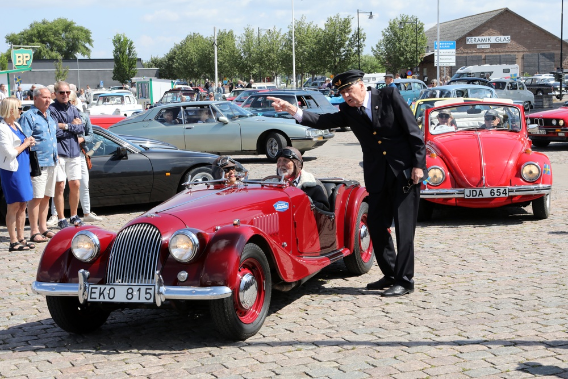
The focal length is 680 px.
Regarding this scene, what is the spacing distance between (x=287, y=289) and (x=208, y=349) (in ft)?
3.46

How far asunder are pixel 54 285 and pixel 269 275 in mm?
1577

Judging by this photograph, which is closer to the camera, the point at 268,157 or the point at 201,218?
the point at 201,218

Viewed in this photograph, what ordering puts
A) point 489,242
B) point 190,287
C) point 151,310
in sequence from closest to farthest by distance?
point 190,287 → point 151,310 → point 489,242

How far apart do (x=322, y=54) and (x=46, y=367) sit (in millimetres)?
58930

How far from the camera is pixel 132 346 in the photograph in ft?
16.1

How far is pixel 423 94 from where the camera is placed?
23953mm

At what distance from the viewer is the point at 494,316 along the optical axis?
5348 mm

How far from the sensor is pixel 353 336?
4992 mm

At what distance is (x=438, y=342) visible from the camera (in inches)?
188

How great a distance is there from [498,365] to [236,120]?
1359 cm

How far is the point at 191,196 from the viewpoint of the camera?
581 cm

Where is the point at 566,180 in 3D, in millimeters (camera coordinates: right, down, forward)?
(5590, -180, 13492)

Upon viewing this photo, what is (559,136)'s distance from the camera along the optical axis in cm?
1864

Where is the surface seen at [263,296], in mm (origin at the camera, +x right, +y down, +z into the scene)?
(-153, 811, 5172)

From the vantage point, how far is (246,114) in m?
17.7

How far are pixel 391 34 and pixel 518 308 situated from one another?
6847 centimetres

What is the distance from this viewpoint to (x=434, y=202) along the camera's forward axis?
9.31 m

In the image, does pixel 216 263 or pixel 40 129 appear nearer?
pixel 216 263

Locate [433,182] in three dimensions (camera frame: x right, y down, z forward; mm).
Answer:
(2034, -100, 9250)

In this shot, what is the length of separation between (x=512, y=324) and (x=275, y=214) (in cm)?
203

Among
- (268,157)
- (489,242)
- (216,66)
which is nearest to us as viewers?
(489,242)

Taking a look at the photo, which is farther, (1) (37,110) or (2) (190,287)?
(1) (37,110)
